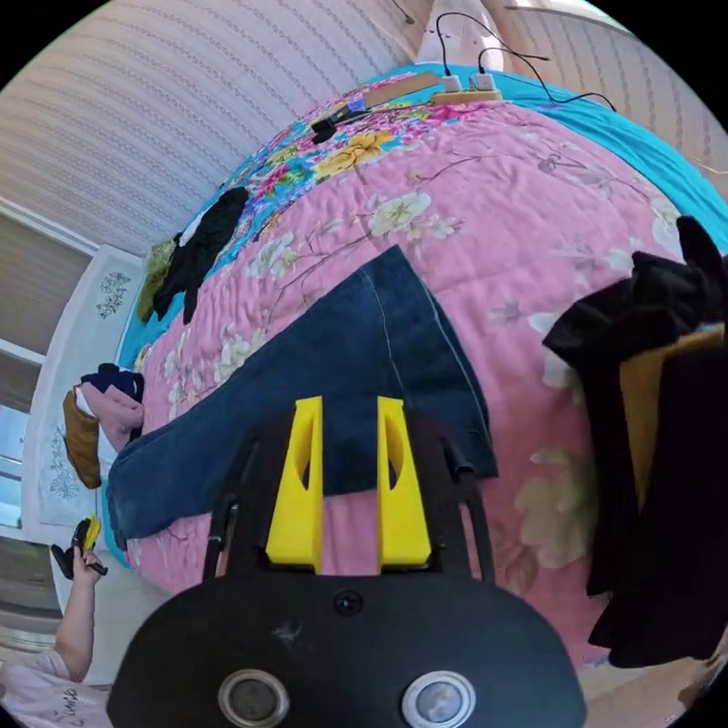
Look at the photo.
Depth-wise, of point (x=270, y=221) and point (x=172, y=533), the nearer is point (x=172, y=533).
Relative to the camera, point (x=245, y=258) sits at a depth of 55 cm.
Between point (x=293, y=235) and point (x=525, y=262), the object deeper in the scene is point (x=293, y=235).
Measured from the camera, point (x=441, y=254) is 28 cm away.
